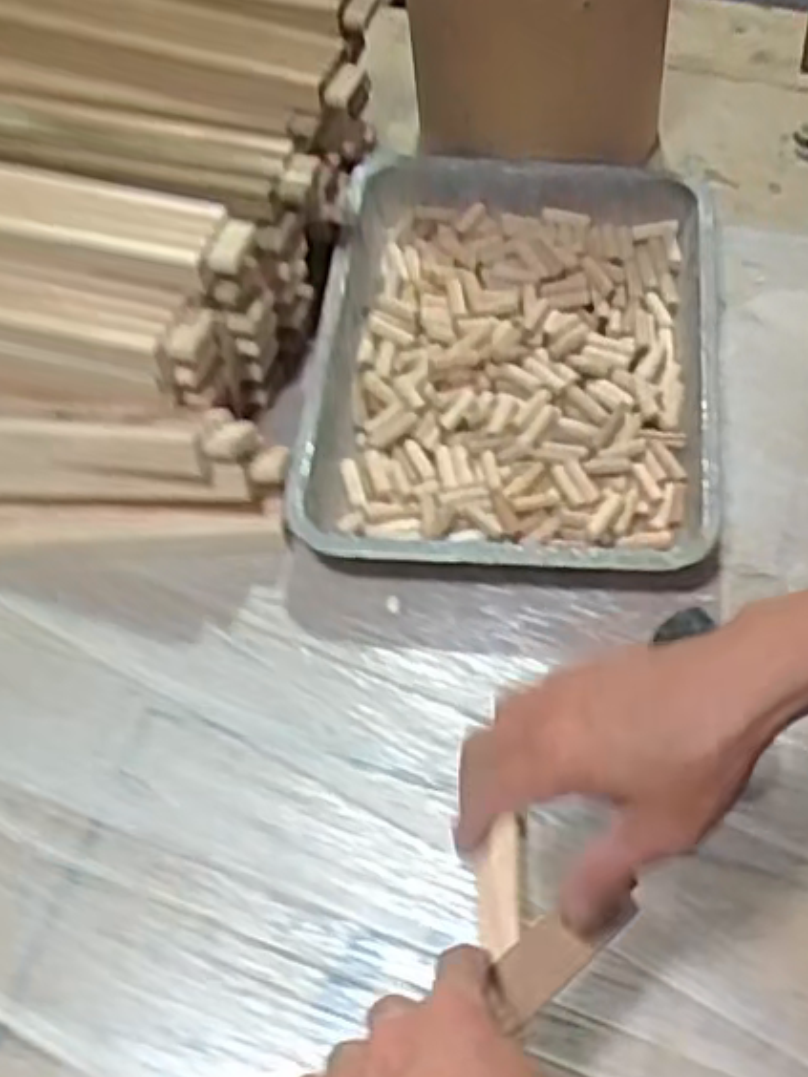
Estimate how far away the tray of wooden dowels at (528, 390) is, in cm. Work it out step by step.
Edges: (303, 373), (719, 373)
True size: about 31.5 cm
Size in pixels = 719 - 303 = 416 px
Focal length: about 1090 px
Distance from the camera = focal length * true size / size in pixels = 1090 * 31.5 / 416 = 82.5 cm
